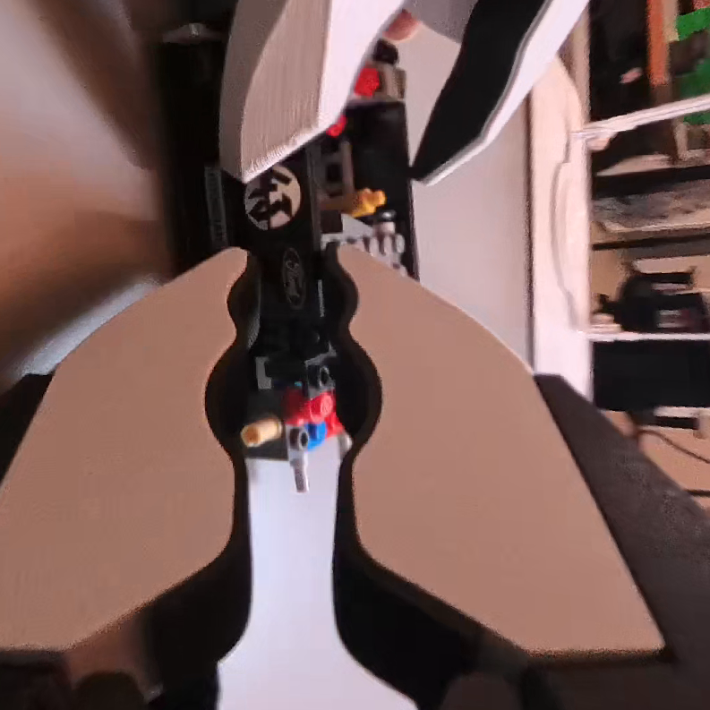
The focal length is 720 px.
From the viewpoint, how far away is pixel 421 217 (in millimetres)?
269

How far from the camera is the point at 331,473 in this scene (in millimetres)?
205

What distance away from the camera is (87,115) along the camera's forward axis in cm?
12.1

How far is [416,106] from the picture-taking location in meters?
0.275

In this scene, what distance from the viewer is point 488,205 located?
1.148 feet

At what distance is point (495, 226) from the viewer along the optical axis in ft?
1.179

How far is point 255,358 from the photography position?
0.145m
